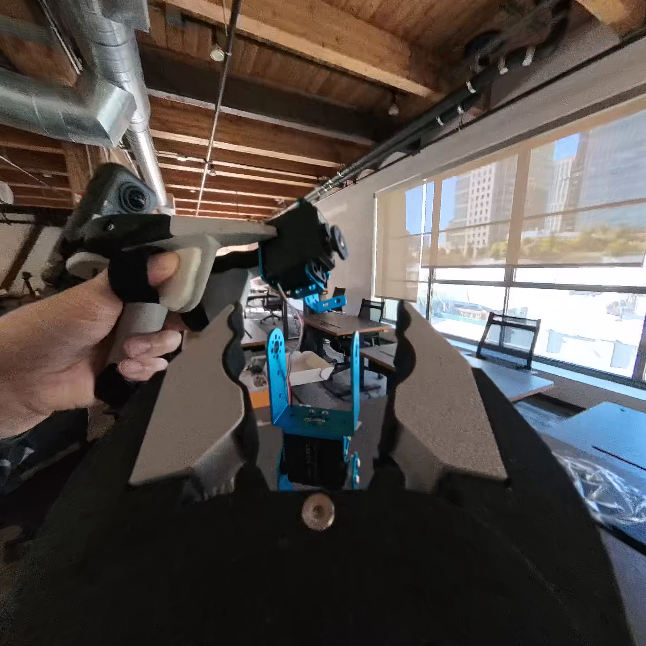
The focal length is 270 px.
Operator: Estimate the camera's range to the point at (535,337).
[1] 5.1 feet [2] 7.3 feet
Robot: 2
Operator: Estimate the camera's range to the point at (118,169).
[1] 0.2 feet [2] 0.4 feet [3] 0.7 feet
Robot: 3
Operator: Estimate the camera's range to the point at (373,166).
[1] 16.1 feet [2] 35.4 feet
Robot: 1
Operator: Estimate the camera's range to the point at (176,128).
[1] 11.6 feet [2] 17.9 feet
Robot: 1
